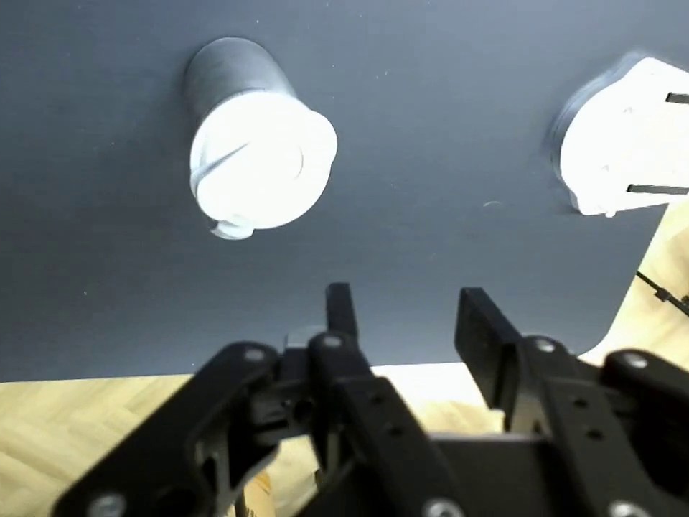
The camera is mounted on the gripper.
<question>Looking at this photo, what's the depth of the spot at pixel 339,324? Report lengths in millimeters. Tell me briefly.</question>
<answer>Estimated at 141 mm.</answer>
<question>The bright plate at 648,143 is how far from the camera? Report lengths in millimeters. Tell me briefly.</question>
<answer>About 669 mm.</answer>
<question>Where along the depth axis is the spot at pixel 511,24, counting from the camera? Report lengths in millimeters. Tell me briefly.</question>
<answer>About 568 mm from the camera.</answer>
